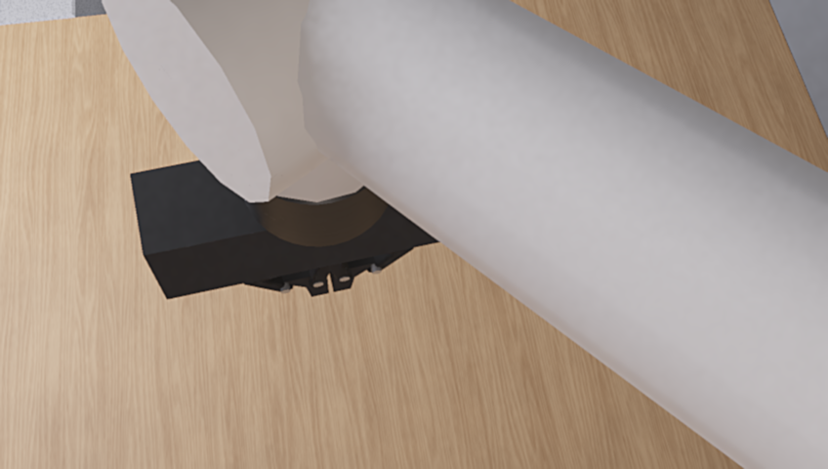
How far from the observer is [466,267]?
946mm

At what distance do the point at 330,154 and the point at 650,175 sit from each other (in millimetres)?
97

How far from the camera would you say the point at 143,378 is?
88.9cm

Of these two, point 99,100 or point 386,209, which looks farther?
point 99,100

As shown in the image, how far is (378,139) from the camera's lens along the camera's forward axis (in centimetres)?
25.3

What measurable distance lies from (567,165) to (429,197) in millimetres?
39

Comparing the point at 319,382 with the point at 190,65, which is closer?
the point at 190,65

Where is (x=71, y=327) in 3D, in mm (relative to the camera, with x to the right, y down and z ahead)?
(-290, 79, 912)

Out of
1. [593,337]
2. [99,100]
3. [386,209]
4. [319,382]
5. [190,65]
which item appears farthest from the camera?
[99,100]

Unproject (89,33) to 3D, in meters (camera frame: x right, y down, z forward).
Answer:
(-0.325, -0.201, 1.078)

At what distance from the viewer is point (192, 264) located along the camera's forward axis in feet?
1.379

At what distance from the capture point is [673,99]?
0.230 meters

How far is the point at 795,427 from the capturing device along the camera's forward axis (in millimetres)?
192

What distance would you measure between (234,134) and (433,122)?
0.066 m

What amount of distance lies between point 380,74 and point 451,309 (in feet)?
2.239

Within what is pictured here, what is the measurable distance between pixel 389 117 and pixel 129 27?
95 mm

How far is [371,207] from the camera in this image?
0.389 meters

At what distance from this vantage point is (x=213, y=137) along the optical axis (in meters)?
0.300

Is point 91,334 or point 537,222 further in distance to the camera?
point 91,334

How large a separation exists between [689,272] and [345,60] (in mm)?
101

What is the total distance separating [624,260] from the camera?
212 millimetres

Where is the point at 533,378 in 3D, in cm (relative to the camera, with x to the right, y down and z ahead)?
(9.9, 12.0, 89.3)

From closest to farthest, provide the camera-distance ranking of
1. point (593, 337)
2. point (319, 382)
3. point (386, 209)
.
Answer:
point (593, 337) → point (386, 209) → point (319, 382)
